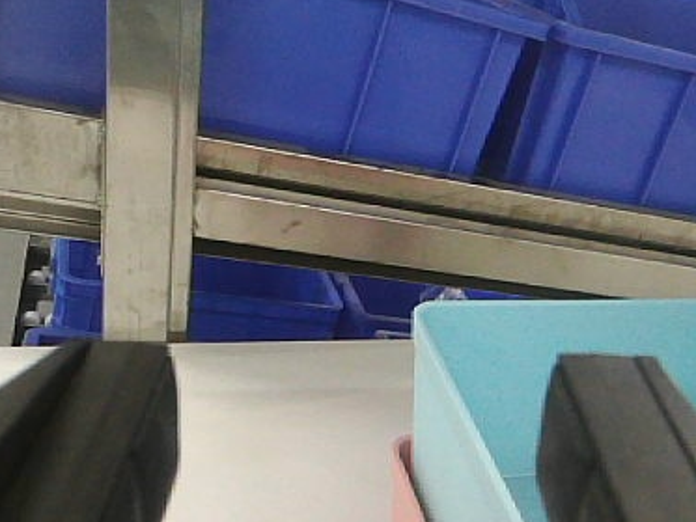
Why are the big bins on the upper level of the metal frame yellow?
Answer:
They're blue, not yellow.
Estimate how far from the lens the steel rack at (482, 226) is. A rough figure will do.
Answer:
About 0.78 meters.
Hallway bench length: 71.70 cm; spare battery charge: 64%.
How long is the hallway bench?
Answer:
71.70 cm
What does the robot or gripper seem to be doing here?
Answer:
Possibly handling the light blue container
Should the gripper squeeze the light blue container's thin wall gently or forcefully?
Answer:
Gently
